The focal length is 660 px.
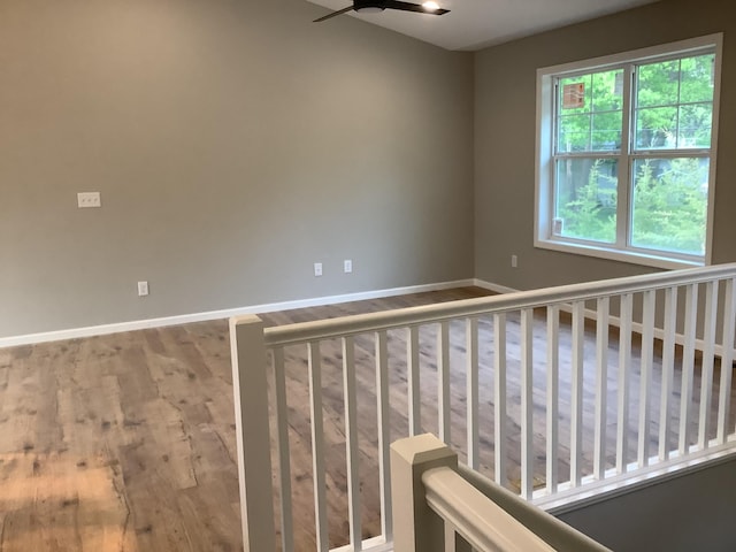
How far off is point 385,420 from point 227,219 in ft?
12.9

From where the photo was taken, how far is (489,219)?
6.71 m

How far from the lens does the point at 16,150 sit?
5039 millimetres

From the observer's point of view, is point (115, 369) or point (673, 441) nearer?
point (673, 441)

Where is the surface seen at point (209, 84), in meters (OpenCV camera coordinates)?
(-1.34, -1.63, 5.57)

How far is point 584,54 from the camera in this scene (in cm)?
526

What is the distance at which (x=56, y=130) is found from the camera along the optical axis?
514 cm

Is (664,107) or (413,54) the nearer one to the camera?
(664,107)

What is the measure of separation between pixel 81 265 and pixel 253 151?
1.74 m

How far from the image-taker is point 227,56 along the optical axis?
5598 mm

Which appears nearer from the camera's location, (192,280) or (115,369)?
(115,369)

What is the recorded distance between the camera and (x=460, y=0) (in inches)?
198

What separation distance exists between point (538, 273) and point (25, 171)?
14.5 ft

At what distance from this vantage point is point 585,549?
40.1 inches

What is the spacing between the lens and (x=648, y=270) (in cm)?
495

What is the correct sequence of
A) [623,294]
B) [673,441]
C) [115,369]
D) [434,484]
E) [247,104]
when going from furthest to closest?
[247,104] > [115,369] > [673,441] > [623,294] > [434,484]

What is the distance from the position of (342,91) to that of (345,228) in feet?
4.19

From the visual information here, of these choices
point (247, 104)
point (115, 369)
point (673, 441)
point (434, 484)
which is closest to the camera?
point (434, 484)

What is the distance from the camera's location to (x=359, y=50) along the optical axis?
611 cm

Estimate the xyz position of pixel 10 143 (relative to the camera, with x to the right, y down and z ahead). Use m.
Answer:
(-2.73, -1.02, 5.02)

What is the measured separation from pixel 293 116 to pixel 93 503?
3970 mm

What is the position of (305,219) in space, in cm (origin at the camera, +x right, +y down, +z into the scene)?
(-59, -53, 615)

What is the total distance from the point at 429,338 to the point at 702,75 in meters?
2.65
